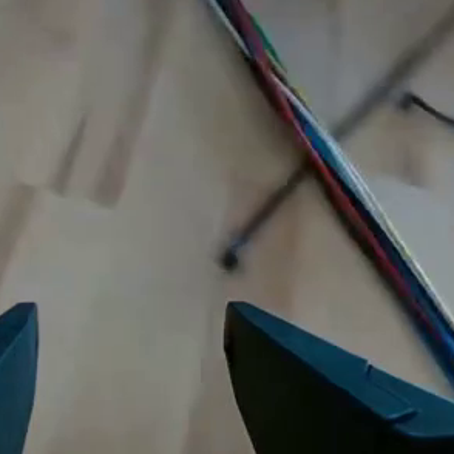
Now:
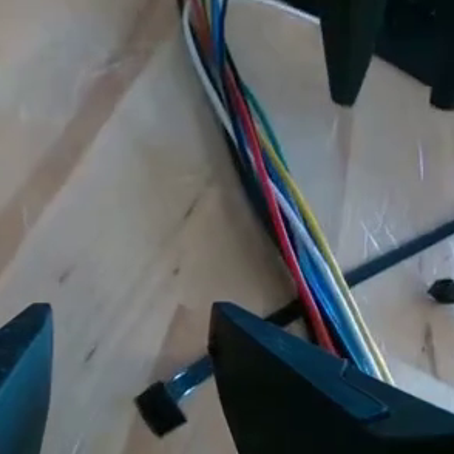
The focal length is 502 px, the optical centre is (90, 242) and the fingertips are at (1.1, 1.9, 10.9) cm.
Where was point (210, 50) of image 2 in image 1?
out of view
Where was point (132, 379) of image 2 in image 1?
[208, 238]
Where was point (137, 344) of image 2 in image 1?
[211, 213]
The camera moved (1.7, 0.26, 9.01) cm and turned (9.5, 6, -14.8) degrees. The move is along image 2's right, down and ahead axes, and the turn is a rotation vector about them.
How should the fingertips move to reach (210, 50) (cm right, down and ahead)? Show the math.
In image 1: out of view, so can't triangulate
Depth ≈ 19.2 cm
Right of the camera = (x - centre x) × depth / focal length = (210 - 90) × 19.2 / 502 = 4.6 cm
Down from the camera = (y - centre y) × depth / focal length = (50 - 242) × 19.2 / 502 = -7.3 cm
Offset = (right, down, depth) - fingertips = (4.6, -7.3, 19.2) - (1.1, 1.9, 10.9) = (3.5, -9.2, 8.3) cm
Would closing now pinch that exact spot? no
